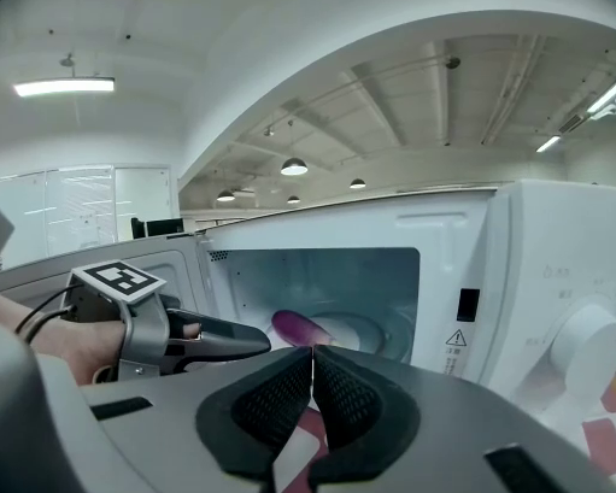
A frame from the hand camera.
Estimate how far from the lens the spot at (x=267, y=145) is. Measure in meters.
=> 3.84 m
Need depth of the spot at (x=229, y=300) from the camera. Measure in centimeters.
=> 30 cm
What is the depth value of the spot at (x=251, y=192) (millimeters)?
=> 5434 mm
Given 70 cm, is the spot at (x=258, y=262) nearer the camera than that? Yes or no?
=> yes
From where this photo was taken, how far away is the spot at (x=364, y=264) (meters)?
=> 0.38 m
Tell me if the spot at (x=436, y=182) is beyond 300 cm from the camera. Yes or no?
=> yes
